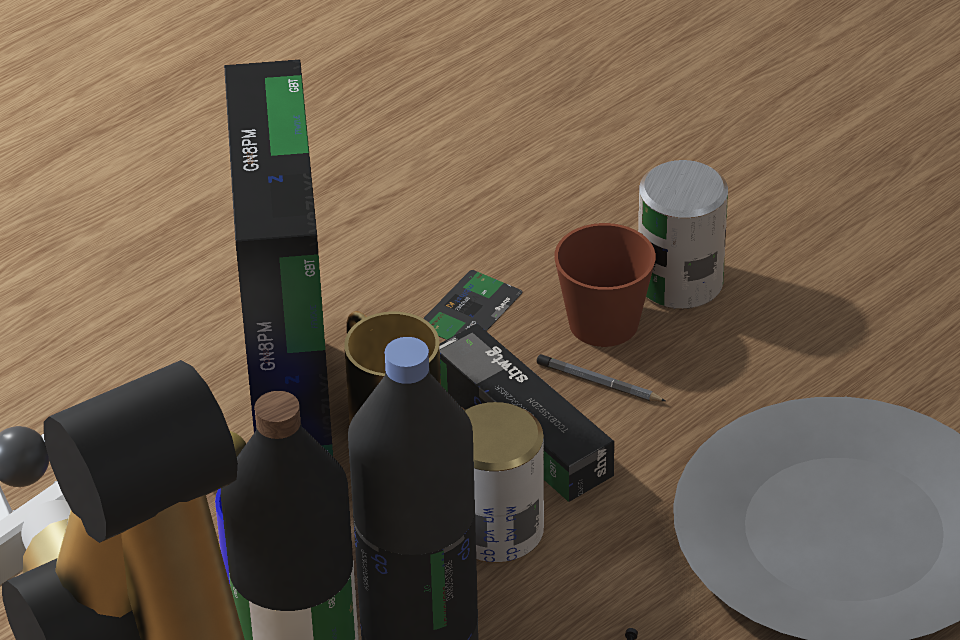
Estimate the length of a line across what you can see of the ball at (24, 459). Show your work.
True size ~ 4.1 cm
Opposite edges: (24, 427), (24, 486)
Size in the image = 486 - 427 = 59 px
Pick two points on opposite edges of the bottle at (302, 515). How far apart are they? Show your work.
True size ~ 8.6 cm
Opposite edges: (223, 521), (349, 513)
Size in the image = sqrt((349 - 223)**2 + (521 - 513)**2) = 126 px
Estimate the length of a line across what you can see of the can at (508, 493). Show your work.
True size ~ 12.4 cm
Opposite edges: (502, 403), (514, 559)
Size in the image = sqrt((514 - 502)**2 + (559 - 403)**2) = 156 px
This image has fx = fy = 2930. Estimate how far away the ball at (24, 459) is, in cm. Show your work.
Distance from the camera = focal length * true size / size in the image = 2930 * 4.1 / 59 = 203.6 cm
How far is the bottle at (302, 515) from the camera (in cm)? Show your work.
Distance from the camera = focal length * true size / size in the image = 2930 * 8.6 / 126 = 200.0 cm
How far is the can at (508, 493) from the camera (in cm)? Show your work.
Distance from the camera = focal length * true size / size in the image = 2930 * 12.4 / 156 = 232.9 cm
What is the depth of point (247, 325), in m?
2.17
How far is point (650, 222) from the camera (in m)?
2.44
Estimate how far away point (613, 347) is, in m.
2.46
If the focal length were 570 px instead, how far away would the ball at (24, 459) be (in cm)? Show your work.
Distance from the camera = focal length * true size / size in the image = 570 * 4.1 / 59 = 39.6 cm
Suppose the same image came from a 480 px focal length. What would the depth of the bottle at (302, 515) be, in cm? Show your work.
Distance from the camera = focal length * true size / size in the image = 480 * 8.6 / 126 = 32.8 cm
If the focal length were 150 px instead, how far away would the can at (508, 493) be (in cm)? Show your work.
Distance from the camera = focal length * true size / size in the image = 150 * 12.4 / 156 = 11.9 cm
